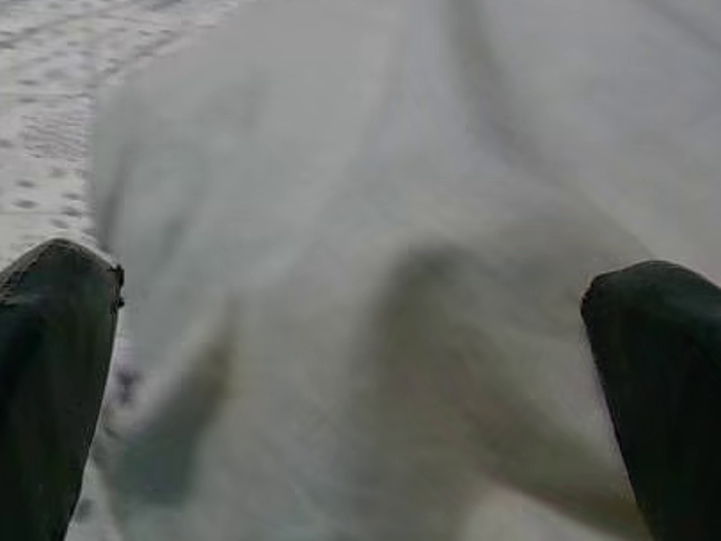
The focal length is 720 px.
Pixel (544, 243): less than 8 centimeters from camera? No
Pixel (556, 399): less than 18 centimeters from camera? Yes
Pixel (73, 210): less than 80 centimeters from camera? Yes
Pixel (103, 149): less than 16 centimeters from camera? No
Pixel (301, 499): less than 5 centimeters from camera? No
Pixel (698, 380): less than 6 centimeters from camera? No
